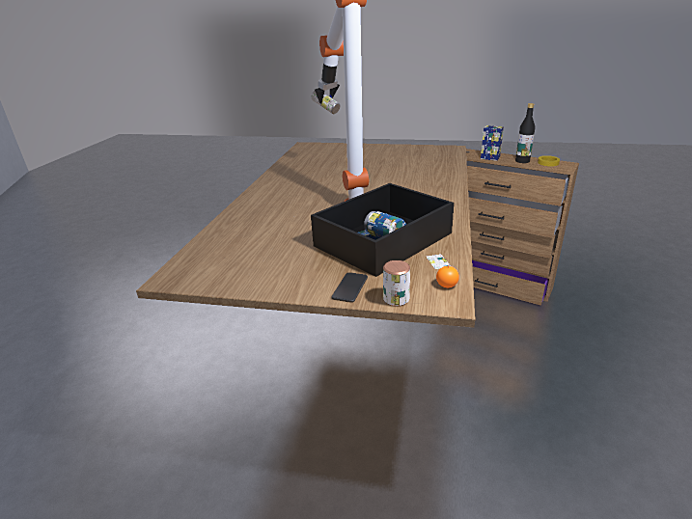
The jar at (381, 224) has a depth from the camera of 1.5 meters.
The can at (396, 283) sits 1.2 meters from the camera.
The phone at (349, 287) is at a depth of 1.3 meters.
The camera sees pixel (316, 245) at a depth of 1.6 meters.
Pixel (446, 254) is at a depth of 1.5 meters.
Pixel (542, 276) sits 2.6 meters from the camera.
